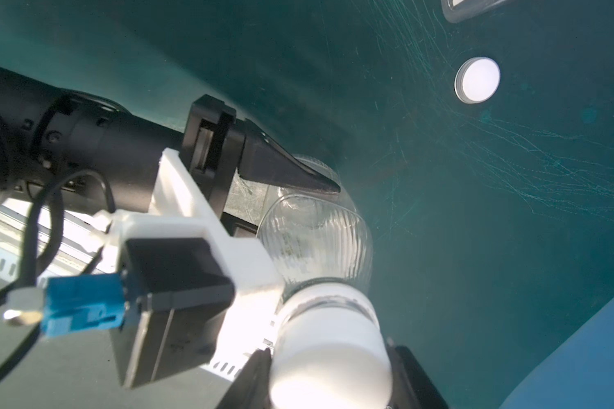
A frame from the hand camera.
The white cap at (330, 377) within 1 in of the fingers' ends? yes
